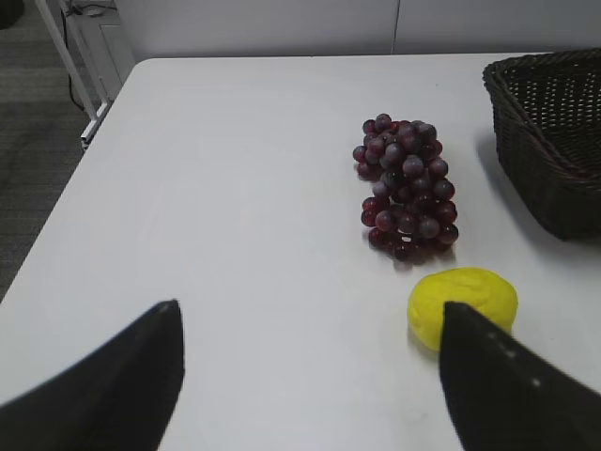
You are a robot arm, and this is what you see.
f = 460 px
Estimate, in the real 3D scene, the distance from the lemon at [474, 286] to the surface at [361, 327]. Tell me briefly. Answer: Approximately 0.103 m.
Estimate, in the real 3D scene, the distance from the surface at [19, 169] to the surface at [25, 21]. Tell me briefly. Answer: Approximately 1.308 m.
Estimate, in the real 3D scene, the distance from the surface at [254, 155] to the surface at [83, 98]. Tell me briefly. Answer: Approximately 1.280 m.
